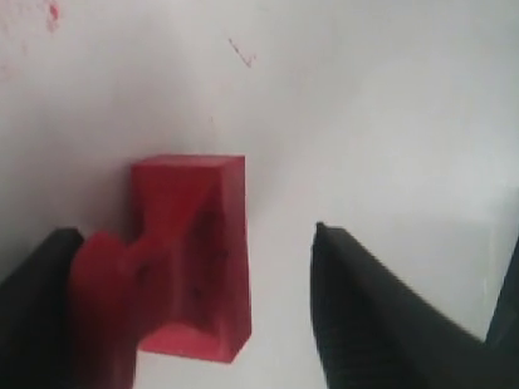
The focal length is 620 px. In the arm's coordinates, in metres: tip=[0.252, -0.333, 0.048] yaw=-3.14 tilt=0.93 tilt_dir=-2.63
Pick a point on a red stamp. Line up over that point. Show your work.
Red stamp: pixel (189, 267)
Where the gripper would land: (189, 270)
Gap right in the image ≈ 0.000 m
Gap up in the image ≈ 0.000 m
Image right, in the arm's axes = (cos(yaw), sin(yaw)) = (cos(-3.14), sin(-3.14)) = (-1.000, -0.002)
Image up, in the arm's axes = (-sin(yaw), cos(yaw)) = (0.002, -1.000)
Move = gap right × image right + gap up × image up = 0.000 × (-1.000, -0.002) + 0.000 × (0.002, -1.000) = (0.000, 0.000) m
Goal = tip + move = (0.252, -0.333) + (0.000, 0.000) = (0.252, -0.333) m
Length of the move = √(0.000² + 0.000²) = 0.000 m
Lined up before the move (within 0.02 m)? 0.000 < 0.02, so yes
